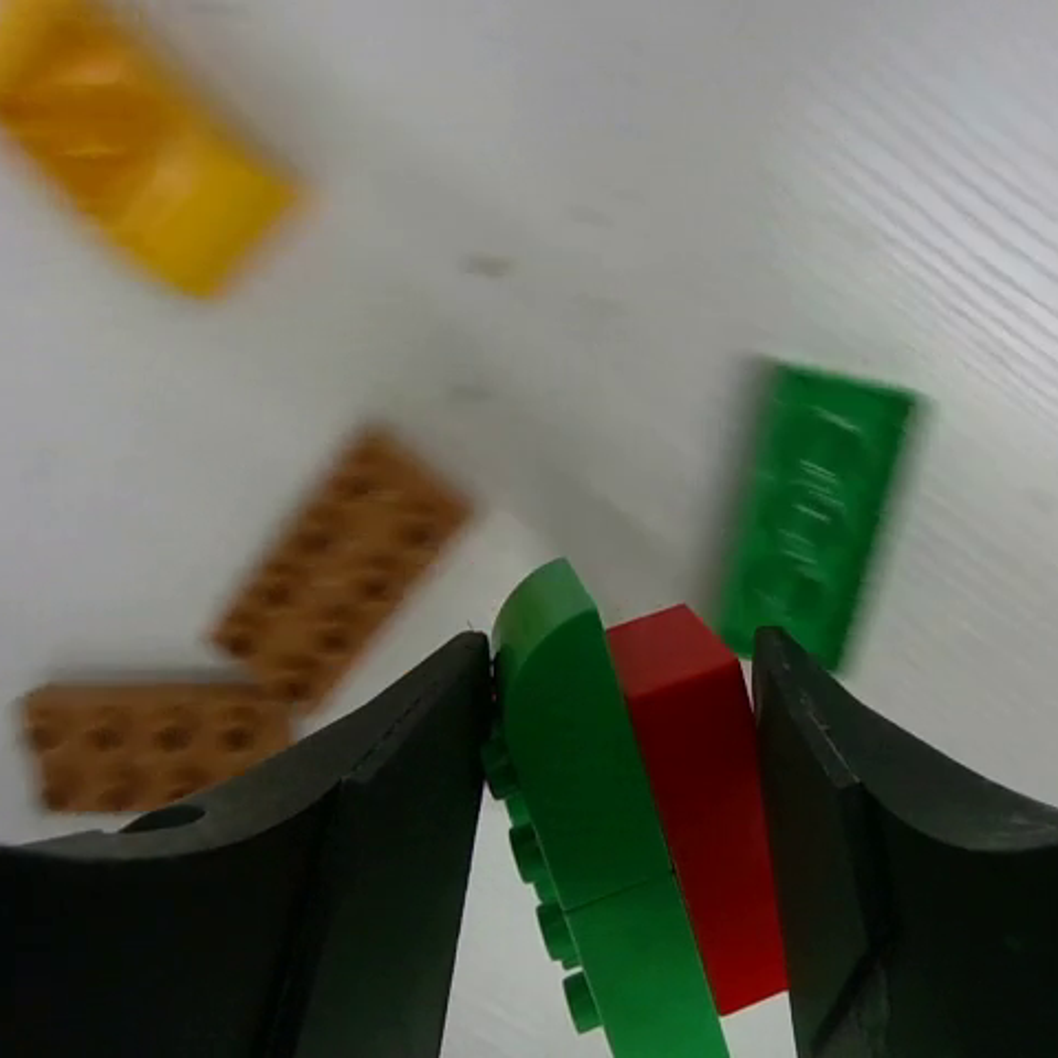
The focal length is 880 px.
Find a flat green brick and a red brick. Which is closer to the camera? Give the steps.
Flat green brick: at (821, 512), depth ≈ 18.8 cm
Red brick: at (708, 812), depth ≈ 13.1 cm
Comparison: 13.1 < 18.8
Closer to the camera: red brick
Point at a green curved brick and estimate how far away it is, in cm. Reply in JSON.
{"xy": [580, 821], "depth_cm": 12.8}
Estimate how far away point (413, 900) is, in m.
0.095
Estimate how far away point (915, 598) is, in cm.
20.0
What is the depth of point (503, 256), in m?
0.183
